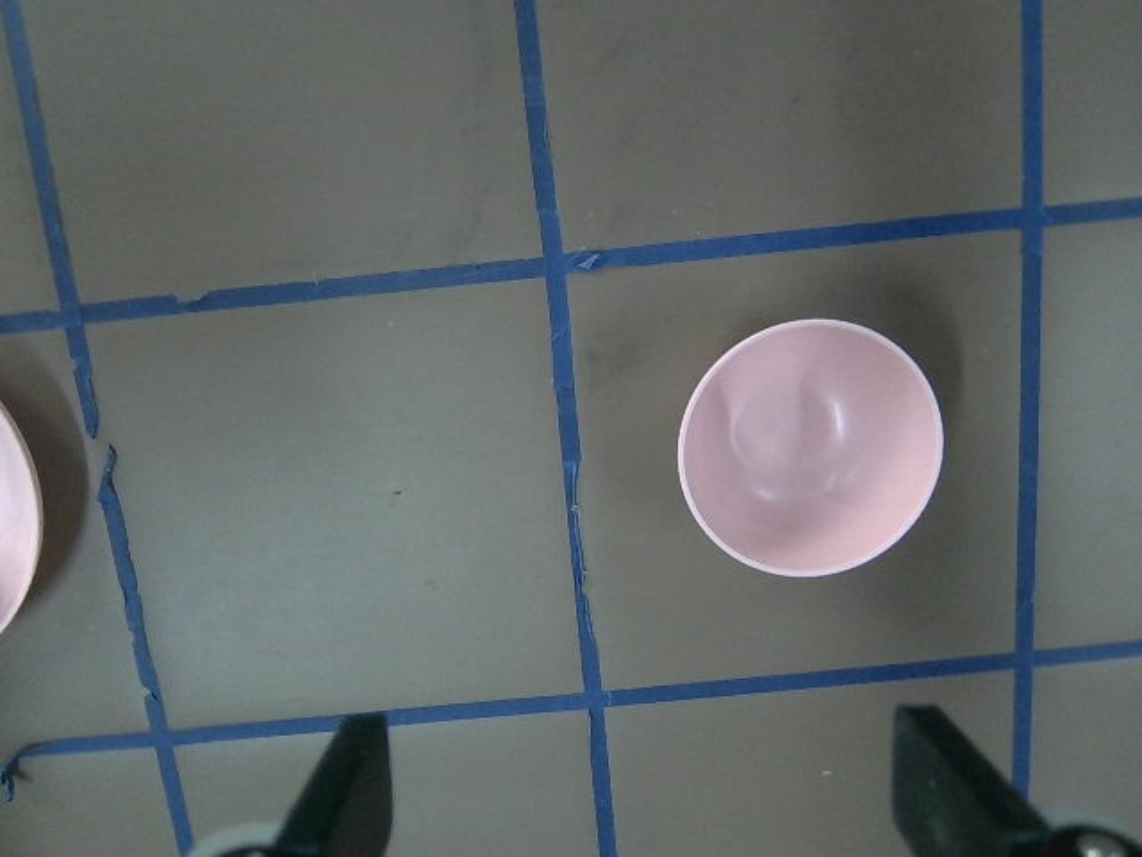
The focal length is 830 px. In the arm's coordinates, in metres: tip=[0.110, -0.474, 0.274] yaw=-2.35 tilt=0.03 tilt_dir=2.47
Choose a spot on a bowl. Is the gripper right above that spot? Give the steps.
Bowl: at (810, 436)
Going straight down, the gripper lands at: (600, 473)
Offset right in the image ≈ 0.106 m
Offset up in the image ≈ 0.018 m
Image right, in the arm's axes = (cos(yaw), sin(yaw)) = (cos(-2.35), sin(-2.35)) = (-0.703, -0.711)
Image up, in the arm's axes = (-sin(yaw), cos(yaw)) = (0.711, -0.703)
Move = offset right × image right + offset up × image up = 0.106 × (-0.703, -0.711) + 0.018 × (0.711, -0.703) = (-0.062, -0.088) m
Goal = tip + move = (0.110, -0.474) + (-0.062, -0.088) = (0.048, -0.562) m
Length of the move = √((-0.062)² + (-0.088)²) = 0.108 m
Lined up (within 0.02 m)? 0.108 ≥ 0.02, so no
